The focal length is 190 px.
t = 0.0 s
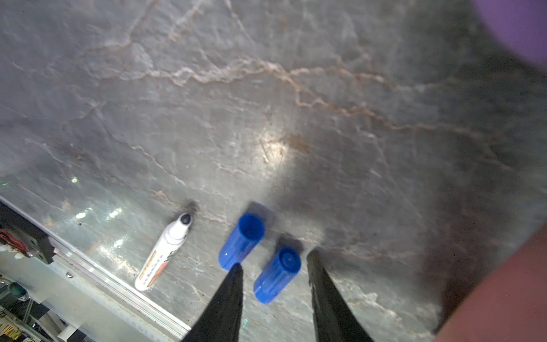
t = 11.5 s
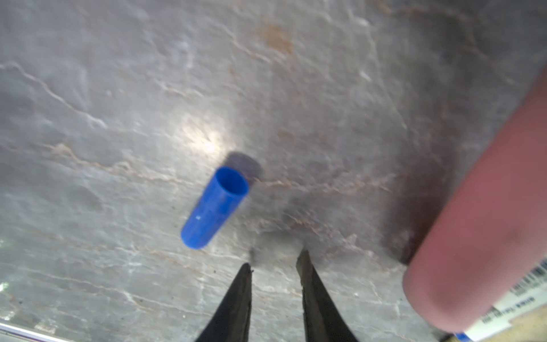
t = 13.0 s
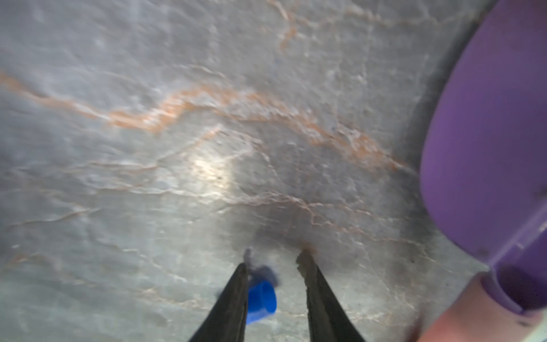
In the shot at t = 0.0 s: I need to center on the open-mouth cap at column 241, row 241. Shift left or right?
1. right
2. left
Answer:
2.
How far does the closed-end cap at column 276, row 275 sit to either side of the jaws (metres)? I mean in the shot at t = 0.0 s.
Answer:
Right 0.001m
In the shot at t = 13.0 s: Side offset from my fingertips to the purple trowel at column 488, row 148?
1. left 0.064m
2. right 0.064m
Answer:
2.
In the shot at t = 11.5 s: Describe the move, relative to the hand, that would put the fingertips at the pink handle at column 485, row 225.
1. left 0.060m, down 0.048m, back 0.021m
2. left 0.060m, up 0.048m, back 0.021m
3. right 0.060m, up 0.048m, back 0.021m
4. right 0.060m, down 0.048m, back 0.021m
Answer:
3.
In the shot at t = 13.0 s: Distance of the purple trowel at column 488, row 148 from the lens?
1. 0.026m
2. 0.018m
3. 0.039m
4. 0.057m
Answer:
4.
